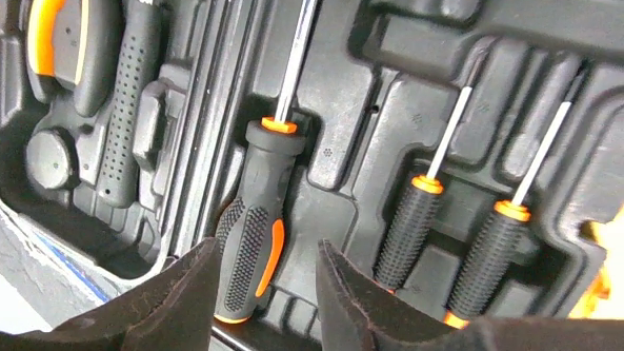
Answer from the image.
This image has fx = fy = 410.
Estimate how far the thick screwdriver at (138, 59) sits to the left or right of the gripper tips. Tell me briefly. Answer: 64 mm to the left, roughly.
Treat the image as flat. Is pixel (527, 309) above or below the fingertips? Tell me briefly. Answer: Pixel (527, 309) appears below the fingertips in the image.
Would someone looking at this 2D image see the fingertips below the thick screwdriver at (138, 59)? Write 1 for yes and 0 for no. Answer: 1.
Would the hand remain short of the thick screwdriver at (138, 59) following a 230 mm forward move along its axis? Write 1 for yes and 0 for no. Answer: 0
